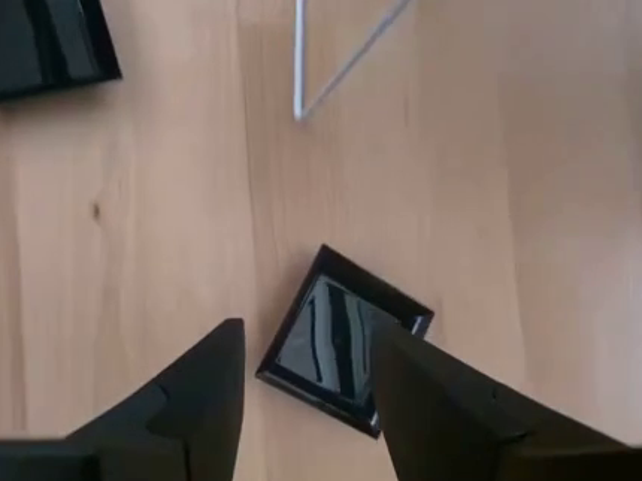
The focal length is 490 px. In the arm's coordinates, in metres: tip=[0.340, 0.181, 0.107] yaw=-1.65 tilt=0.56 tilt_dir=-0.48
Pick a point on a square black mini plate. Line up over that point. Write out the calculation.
Square black mini plate: pixel (317, 366)
Spot straight below the gripper: (235, 347)
Gap right in the picture ≈ 0.034 m
Gap up in the picture ≈ -0.007 m
Picture right, in the arm's axes = (cos(yaw), sin(yaw)) = (cos(-1.65), sin(-1.65)) = (-0.079, -0.997)
Picture up, in the arm's axes = (-sin(yaw), cos(yaw)) = (0.997, -0.079)
Move = gap right · picture right + gap up · picture up = 0.034 · (-0.079, -0.997) + (-0.007) · (0.997, -0.079) = (-0.010, -0.033) m
Goal = tip + move = (0.340, 0.181) + (-0.010, -0.033) = (0.330, 0.148) m
Length of the move = √((-0.010)² + (-0.033)²) = 0.034 m
Lined up before the move (within 0.02 m)? 0.034 ≥ 0.02, so no
